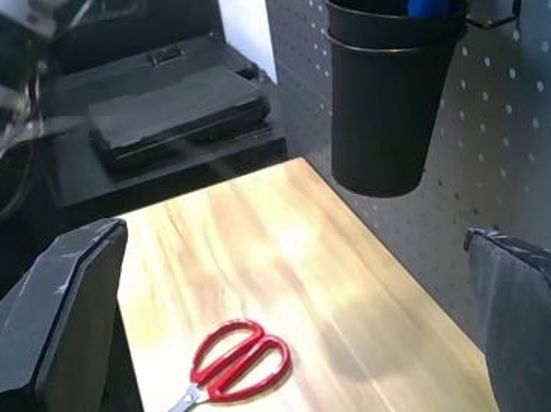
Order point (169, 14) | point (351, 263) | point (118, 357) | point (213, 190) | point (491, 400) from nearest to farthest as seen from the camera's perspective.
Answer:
point (491, 400) < point (351, 263) < point (213, 190) < point (118, 357) < point (169, 14)

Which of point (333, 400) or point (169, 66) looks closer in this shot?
point (333, 400)

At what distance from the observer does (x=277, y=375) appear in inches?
20.57

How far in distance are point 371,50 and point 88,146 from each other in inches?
36.82

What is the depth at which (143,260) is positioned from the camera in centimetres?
68.5

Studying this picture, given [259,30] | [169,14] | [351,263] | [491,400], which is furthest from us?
[169,14]

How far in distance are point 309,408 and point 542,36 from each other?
330mm

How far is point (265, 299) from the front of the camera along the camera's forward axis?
0.607m

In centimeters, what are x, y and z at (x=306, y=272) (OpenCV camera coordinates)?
(3.2, 7.1, 63.6)

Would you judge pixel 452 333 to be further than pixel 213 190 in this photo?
No

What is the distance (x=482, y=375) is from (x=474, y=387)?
0.015 metres

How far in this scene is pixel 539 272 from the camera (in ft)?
0.330

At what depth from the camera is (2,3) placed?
33.6 cm

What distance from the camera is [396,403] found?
489 mm

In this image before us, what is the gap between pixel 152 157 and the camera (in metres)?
1.065

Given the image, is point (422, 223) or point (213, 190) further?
point (213, 190)

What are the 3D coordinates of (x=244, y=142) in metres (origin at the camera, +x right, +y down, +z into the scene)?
(-0.059, -0.118, 1.107)

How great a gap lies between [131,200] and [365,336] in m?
0.605

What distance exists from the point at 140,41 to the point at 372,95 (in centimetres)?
139.1

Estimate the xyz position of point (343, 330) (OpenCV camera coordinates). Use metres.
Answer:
(0.063, 0.117, 0.562)

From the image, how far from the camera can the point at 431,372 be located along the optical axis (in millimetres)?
511

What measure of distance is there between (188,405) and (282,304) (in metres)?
0.143

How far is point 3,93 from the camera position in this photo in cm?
35.5
